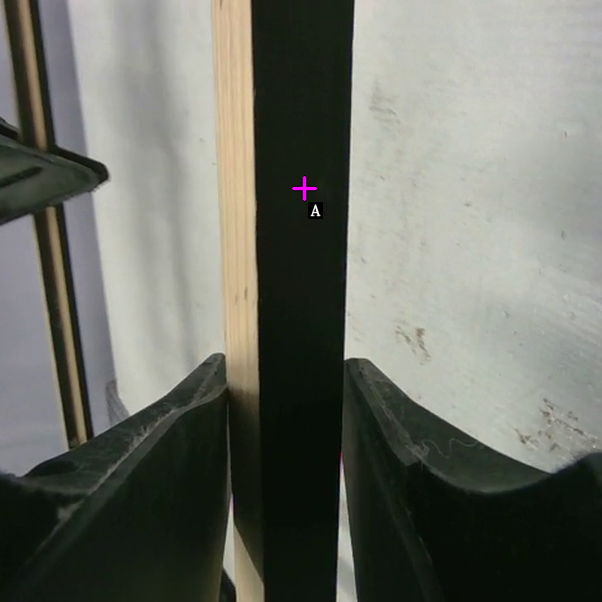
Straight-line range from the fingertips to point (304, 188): 2.7 inches.
